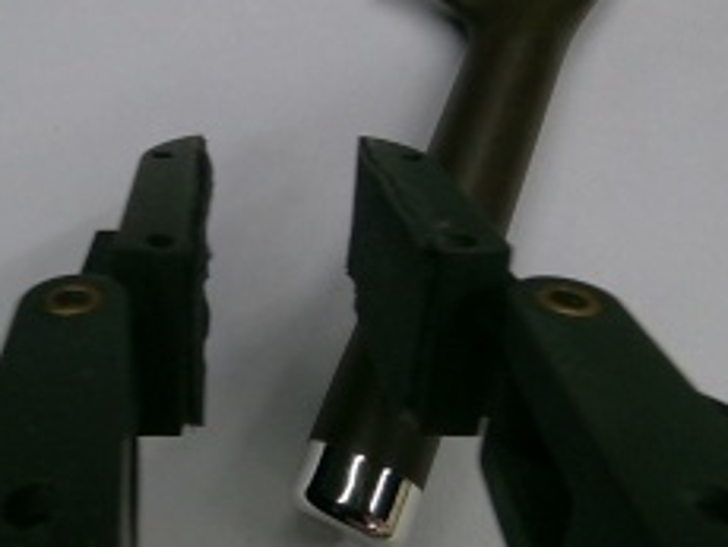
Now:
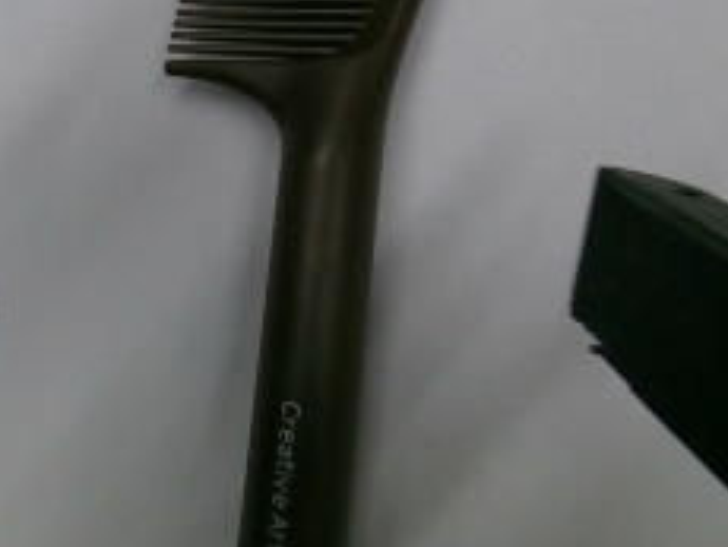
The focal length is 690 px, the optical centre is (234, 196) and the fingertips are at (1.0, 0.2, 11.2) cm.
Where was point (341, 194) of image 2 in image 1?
[521, 79]
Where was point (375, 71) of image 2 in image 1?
[568, 5]
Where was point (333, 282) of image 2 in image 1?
[498, 135]
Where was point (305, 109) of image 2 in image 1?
[498, 20]
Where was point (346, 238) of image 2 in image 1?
[517, 109]
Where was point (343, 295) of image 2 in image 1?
[506, 146]
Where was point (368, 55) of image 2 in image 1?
out of view
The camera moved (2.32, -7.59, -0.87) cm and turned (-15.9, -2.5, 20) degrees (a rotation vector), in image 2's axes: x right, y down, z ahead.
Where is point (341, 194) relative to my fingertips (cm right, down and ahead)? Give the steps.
Match in image 1: (521, 79)
Lens distortion: small
With the camera's turn undone = (521, 79) rotated by (15.9, 2.5, -20) degrees = (490, -249)
Shift in y = -249 - 194 = -443 px
Pixels from centre = -249 - 196 = -445 px
Depth = (focal length * move down - pixels from centre * move ahead) / shift = (690 * (-7.59) - (-445) * (-0.87)) / (-443) = (-5237.1 - 387.15) / (-443) = -5624.25 / (-443) = 12.7 cm
Right of the camera = (x - centre x) * depth / focal length = (341 - 234) * 12.7 / 690 = 2.0 cm
Down from the camera = (y - centre y) * depth / focal length = (194 - 196) * 12.7 / 690 = 0.0 cm
Offset = (right, down, depth) - fingertips = (2.0, 0.0, 12.7) - (1.0, 0.2, 11.2) = (1.0, -0.2, 1.5) cm
Is that point where the fingertips would close? no
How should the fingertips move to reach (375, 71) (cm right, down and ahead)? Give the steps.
Match in image 1: (568, 5)
Lens distortion: small
With the camera's turn undone = (568, 5) rotated by (15.9, 2.5, -20) degrees = (523, -364)
Shift in y = -364 - 71 = -435 px
Pixels from centre = -364 - 196 = -560 px
Depth = (focal length * move down - pixels from centre * move ahead) / shift = (690 * (-7.59) - (-560) * (-0.87)) / (-435) = (-5237.1 - 487.2) / (-435) = -5724.3 / (-435) = 13.2 cm
Right of the camera = (x - centre x) * depth / focal length = (375 - 234) * 13.2 / 690 = 2.7 cm
Down from the camera = (y - centre y) * depth / focal length = (71 - 196) * 13.2 / 690 = -2.4 cm
Offset = (right, down, depth) - fingertips = (2.7, -2.4, 13.2) - (1.0, 0.2, 11.2) = (1.7, -2.6, 2.0) cm
Is that point where the fingertips would close? no
